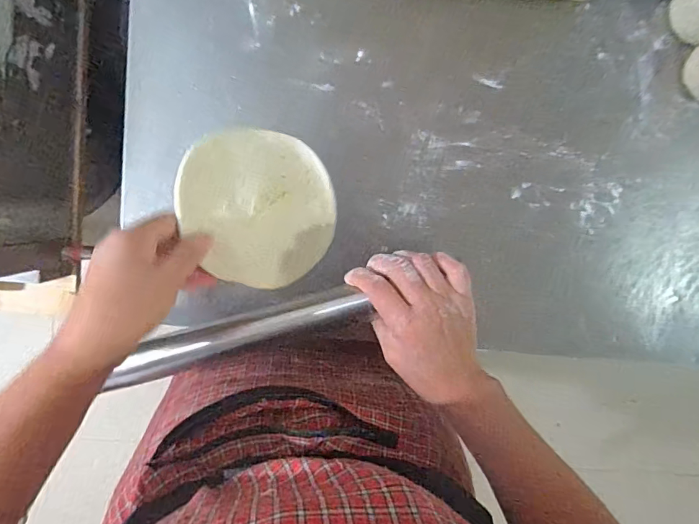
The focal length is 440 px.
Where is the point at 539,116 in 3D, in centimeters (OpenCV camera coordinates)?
(19.3, -14.8, 43.8)

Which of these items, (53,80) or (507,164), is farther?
(53,80)

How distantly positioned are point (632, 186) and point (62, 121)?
2.425 feet

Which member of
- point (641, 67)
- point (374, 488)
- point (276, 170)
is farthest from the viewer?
point (641, 67)

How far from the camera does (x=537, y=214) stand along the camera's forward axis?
453mm

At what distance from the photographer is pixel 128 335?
0.940 feet

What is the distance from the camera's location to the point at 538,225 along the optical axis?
45.4cm

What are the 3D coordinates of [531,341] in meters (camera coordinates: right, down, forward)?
(0.192, 0.083, 0.458)

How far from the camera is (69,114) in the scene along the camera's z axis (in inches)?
25.75

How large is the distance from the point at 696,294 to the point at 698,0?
291 mm

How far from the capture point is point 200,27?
0.402 meters

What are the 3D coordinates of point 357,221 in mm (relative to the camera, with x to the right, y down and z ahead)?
(9, -40, 438)

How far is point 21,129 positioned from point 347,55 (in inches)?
17.18

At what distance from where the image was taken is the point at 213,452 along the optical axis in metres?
0.349

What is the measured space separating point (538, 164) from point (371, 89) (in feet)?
0.610

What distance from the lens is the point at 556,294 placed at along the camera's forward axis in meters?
0.462

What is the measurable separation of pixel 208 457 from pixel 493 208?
1.134 feet

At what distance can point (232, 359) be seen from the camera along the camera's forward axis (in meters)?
0.474

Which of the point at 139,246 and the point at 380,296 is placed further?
the point at 380,296

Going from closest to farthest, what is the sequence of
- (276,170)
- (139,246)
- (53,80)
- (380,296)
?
1. (139,246)
2. (380,296)
3. (276,170)
4. (53,80)

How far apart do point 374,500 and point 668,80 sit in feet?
1.605

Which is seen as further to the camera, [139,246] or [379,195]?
[379,195]

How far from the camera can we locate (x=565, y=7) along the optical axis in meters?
0.425
